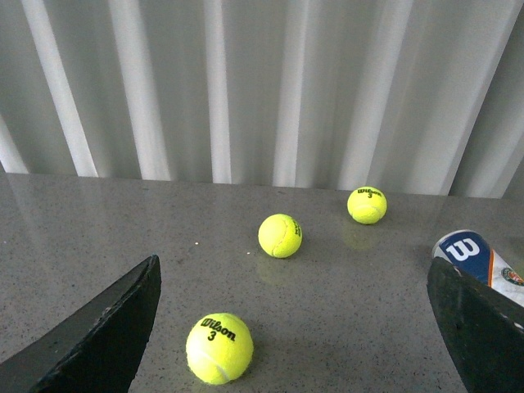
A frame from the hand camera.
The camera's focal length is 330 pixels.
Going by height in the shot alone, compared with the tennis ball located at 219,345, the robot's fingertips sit higher.
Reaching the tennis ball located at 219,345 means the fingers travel 4.9 centimetres left, 20.6 centimetres down and 12.3 centimetres forward.
